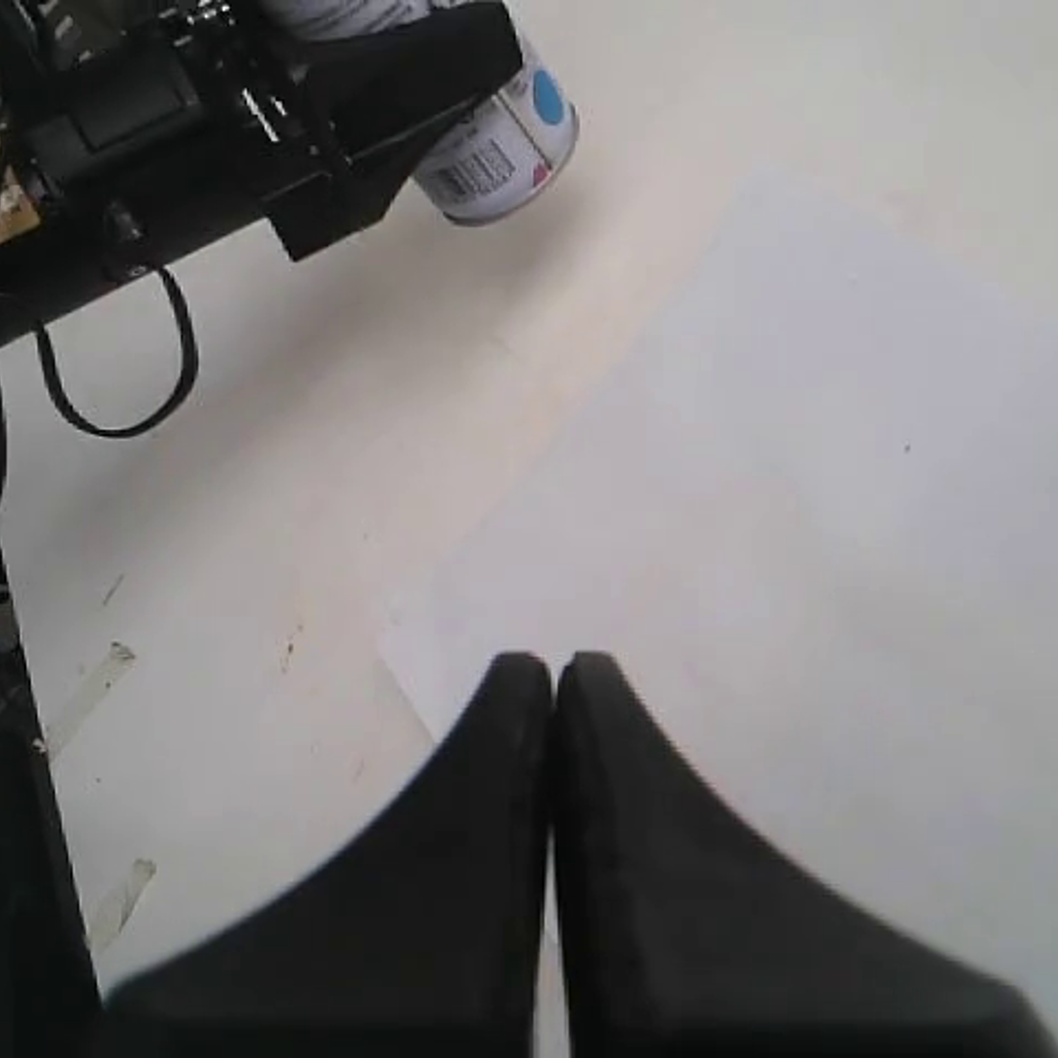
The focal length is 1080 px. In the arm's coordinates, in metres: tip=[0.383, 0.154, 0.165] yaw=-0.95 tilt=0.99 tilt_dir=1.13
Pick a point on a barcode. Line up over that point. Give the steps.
Barcode: pixel (483, 170)
Spot straight below the gripper: (1015, 927)
Error right in the picture ≈ -0.121 m
Error up in the picture ≈ 0.252 m
Picture right, in the arm's axes = (cos(yaw), sin(yaw)) = (cos(-0.95), sin(-0.95)) = (0.582, -0.813)
Picture up, in the arm's axes = (-sin(yaw), cos(yaw)) = (0.813, 0.582)
Move = error right * picture right + error up * picture up = -0.121 * (0.582, -0.813) + 0.252 * (0.813, 0.582) = (0.134, 0.245) m
New position = tip + move = (0.383, 0.154) + (0.134, 0.245) = (0.517, 0.399) m
Distance to move = sqrt(0.134^2 + 0.245^2) = 0.279 m
Lined up before the move (within 0.02 m)? 0.279 >= 0.02, so no
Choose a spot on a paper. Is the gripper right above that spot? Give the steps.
Paper: pixel (900, 545)
Spot straight below the gripper: (1015, 927)
Error right in the picture ≈ -0.014 m
Error up in the picture ≈ 0.104 m
Picture right, in the arm's axes = (cos(yaw), sin(yaw)) = (cos(-0.95), sin(-0.95)) = (0.582, -0.813)
Picture up, in the arm's axes = (-sin(yaw), cos(yaw)) = (0.813, 0.582)
Move = error right * picture right + error up * picture up = -0.014 * (0.582, -0.813) + 0.104 * (0.813, 0.582) = (0.076, 0.072) m
New position = tip + move = (0.383, 0.154) + (0.076, 0.072) = (0.459, 0.226) m
Distance to move = sqrt(0.076^2 + 0.072^2) = 0.105 m
Lined up (within 0.02 m)? 0.105 >= 0.02, so no
